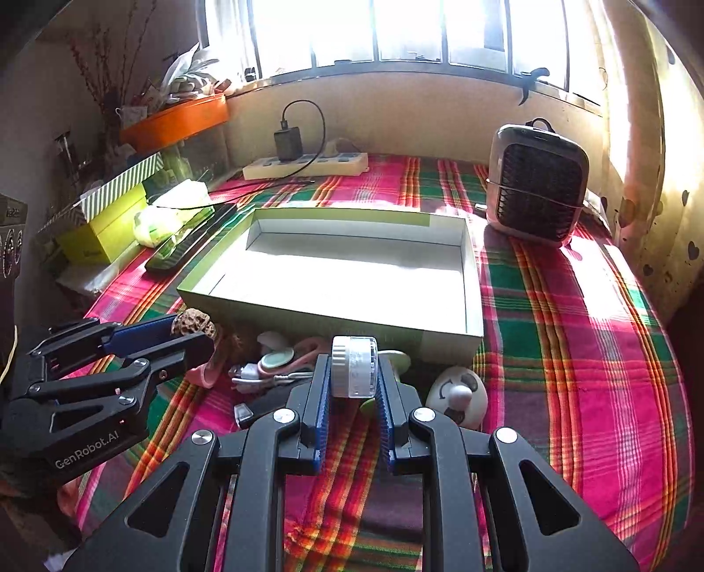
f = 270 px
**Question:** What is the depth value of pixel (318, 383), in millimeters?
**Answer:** 97 millimetres

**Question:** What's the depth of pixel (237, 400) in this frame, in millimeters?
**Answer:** 167 millimetres

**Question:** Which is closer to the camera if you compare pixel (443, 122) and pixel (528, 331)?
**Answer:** pixel (528, 331)

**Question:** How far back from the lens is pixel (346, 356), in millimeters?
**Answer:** 104 millimetres

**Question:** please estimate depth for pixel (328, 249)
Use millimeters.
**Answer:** 280 millimetres

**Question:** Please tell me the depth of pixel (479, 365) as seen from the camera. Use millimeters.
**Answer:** 169 millimetres

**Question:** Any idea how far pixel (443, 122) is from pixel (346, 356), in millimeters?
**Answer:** 549 millimetres

